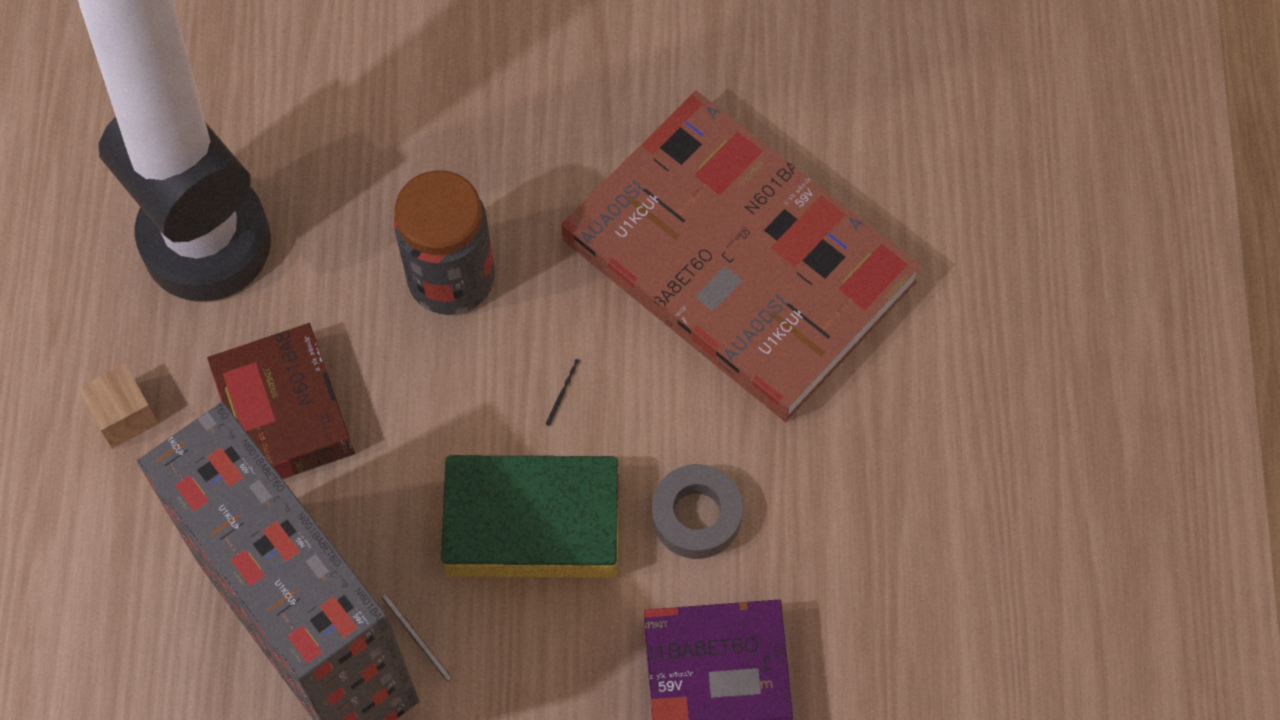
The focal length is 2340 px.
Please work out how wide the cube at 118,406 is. 0.03 m
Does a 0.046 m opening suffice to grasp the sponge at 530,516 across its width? Nope
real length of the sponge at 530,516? 0.11 m
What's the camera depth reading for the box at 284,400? 1.57 m
